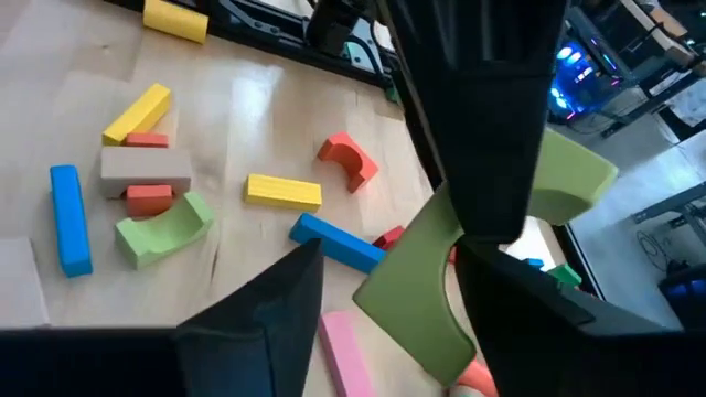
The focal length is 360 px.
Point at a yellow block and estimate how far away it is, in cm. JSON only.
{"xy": [270, 191], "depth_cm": 33.2}
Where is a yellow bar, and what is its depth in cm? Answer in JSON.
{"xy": [178, 21], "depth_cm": 38.5}
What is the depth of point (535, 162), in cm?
7.6
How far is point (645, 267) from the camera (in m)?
2.257
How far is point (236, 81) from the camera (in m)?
0.406
